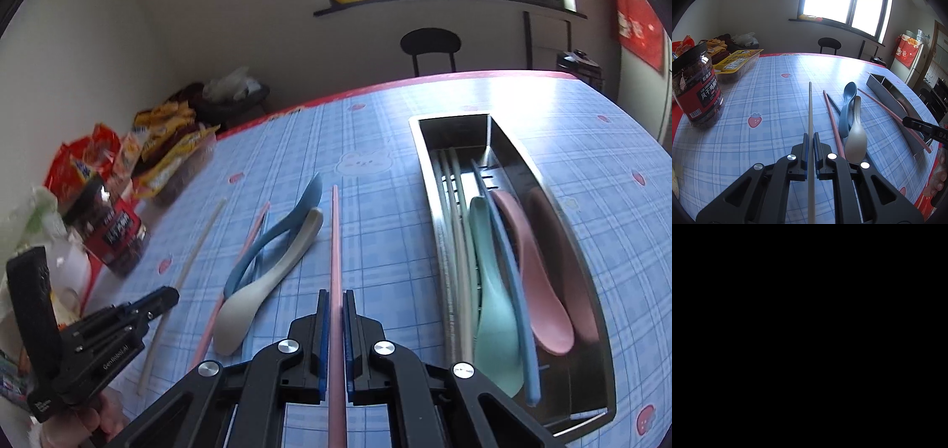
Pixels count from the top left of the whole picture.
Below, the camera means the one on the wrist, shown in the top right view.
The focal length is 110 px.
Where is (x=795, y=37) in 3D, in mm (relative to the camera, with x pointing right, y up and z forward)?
(-151, 773, 921)

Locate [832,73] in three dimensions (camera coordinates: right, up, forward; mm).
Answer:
(71, 117, 317)

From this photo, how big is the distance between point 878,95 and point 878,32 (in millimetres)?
1844

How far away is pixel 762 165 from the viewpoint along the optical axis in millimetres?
65

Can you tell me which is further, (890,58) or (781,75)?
(890,58)

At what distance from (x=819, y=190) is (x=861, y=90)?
26.5cm

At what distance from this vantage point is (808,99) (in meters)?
0.212

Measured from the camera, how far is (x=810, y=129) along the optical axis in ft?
0.438

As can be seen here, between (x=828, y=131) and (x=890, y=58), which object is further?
(x=890, y=58)

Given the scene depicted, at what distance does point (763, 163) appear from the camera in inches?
4.52

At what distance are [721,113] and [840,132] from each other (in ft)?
0.719

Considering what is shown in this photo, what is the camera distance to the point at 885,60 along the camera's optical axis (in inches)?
57.87

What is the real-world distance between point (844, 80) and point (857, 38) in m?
1.305

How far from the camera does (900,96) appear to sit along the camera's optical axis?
246 mm

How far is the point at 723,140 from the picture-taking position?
0.120 meters

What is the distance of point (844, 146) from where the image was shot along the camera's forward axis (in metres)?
0.149

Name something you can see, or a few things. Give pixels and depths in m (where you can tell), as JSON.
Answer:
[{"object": "beige chopstick", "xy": [810, 110], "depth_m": 0.161}, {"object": "beige spoon", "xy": [856, 138], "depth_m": 0.145}, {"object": "dark blue chopstick", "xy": [834, 104], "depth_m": 0.210}, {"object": "black chair", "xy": [829, 44], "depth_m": 0.921}, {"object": "blue spoon", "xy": [847, 107], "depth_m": 0.188}, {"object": "red-labelled jar", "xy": [694, 90]}]

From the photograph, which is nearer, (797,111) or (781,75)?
(797,111)
